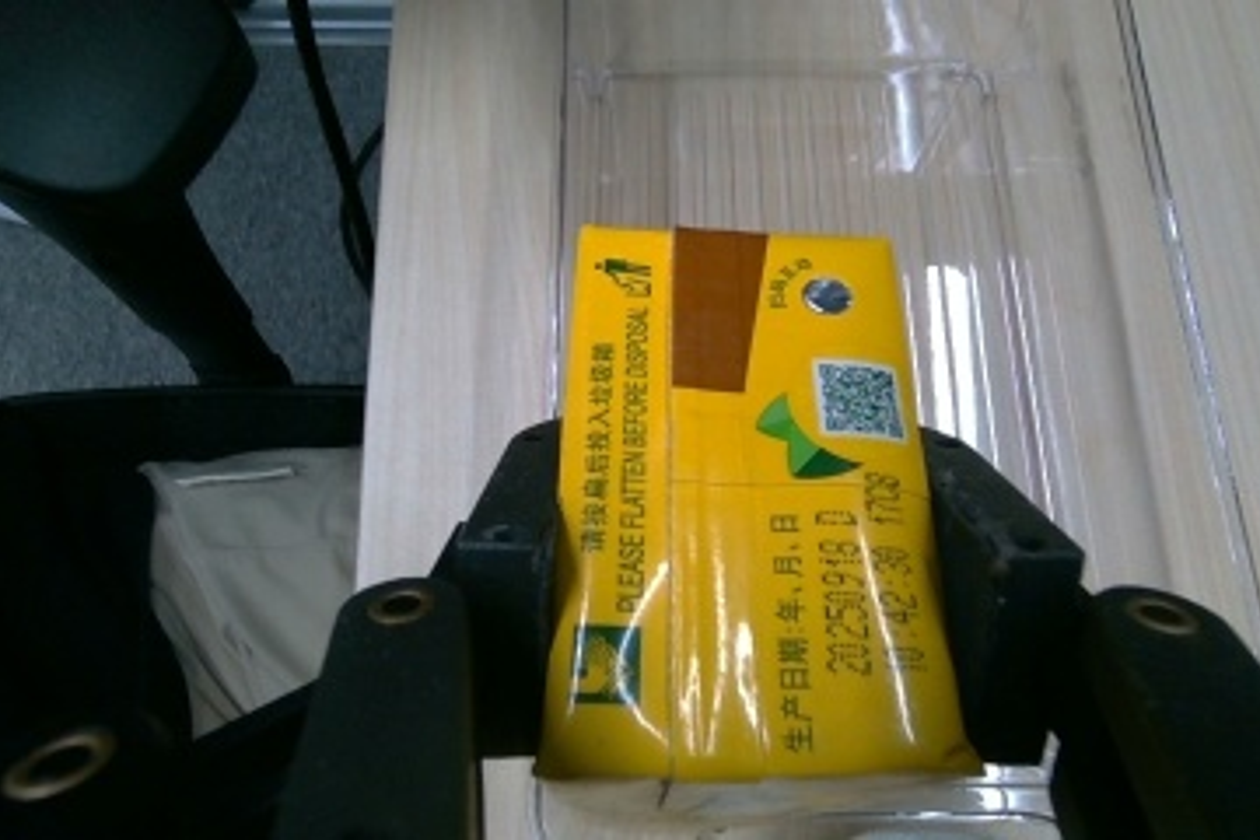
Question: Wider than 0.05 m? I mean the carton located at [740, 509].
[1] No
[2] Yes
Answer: [1] No

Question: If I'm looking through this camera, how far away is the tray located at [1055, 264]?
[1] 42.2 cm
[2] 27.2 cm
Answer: [2] 27.2 cm

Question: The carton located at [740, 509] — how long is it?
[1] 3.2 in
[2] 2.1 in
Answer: [2] 2.1 in

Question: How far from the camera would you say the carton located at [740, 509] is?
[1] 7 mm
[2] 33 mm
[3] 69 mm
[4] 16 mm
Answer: [3] 69 mm

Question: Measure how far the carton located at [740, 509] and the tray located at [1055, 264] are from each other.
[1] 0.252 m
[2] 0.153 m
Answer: [1] 0.252 m

